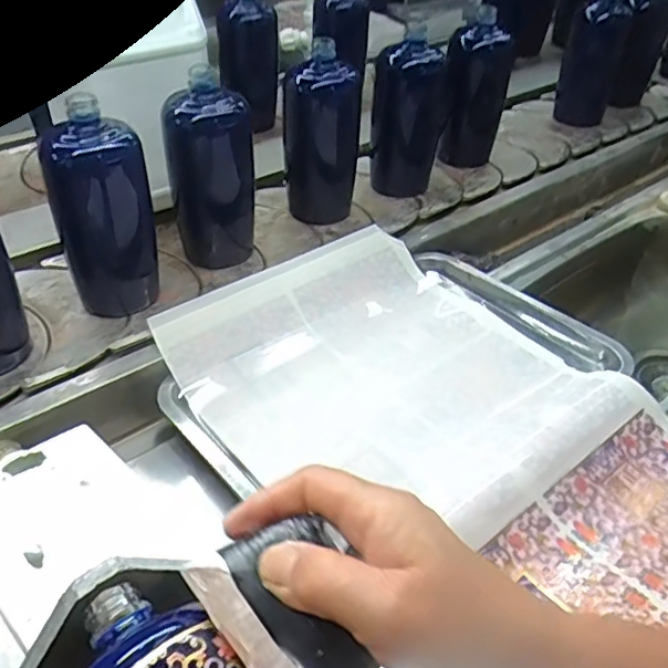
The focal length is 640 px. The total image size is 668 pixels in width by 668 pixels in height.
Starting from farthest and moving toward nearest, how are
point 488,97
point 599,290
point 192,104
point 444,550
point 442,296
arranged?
point 599,290, point 488,97, point 442,296, point 192,104, point 444,550

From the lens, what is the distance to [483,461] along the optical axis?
0.47 meters

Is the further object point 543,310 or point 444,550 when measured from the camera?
point 543,310

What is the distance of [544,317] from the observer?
60.7 centimetres

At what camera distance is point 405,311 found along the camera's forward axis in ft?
2.07

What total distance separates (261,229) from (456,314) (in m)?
0.25

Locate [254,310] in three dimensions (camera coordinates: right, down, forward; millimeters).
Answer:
(-73, -22, 590)

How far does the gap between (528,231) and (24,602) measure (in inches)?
26.65

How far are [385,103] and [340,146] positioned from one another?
0.10 metres

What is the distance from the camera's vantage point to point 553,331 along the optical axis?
596 mm

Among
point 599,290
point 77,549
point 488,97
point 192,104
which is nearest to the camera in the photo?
point 77,549

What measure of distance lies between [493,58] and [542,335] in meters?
0.41

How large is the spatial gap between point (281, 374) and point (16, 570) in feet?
0.85

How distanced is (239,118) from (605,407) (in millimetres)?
413

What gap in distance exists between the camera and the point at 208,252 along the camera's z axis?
26.07 inches

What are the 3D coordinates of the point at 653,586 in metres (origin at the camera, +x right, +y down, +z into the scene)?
(0.202, 0.160, 0.407)

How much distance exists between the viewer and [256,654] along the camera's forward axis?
0.24m

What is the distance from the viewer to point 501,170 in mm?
887

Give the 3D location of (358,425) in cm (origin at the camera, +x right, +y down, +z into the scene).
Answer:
(2.0, 7.3, 51.1)

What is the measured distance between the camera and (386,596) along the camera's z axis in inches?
8.70

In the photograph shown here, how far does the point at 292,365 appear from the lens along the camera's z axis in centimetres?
57.5

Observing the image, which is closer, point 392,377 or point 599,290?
point 392,377

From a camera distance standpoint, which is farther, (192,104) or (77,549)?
(192,104)
